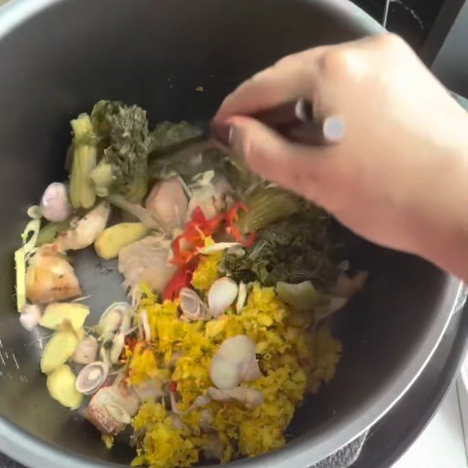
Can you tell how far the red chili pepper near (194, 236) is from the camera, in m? 0.605 m.
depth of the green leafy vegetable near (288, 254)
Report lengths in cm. 58.4 cm.
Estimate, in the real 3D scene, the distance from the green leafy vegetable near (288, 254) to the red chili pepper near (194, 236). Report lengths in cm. 6.5 cm.
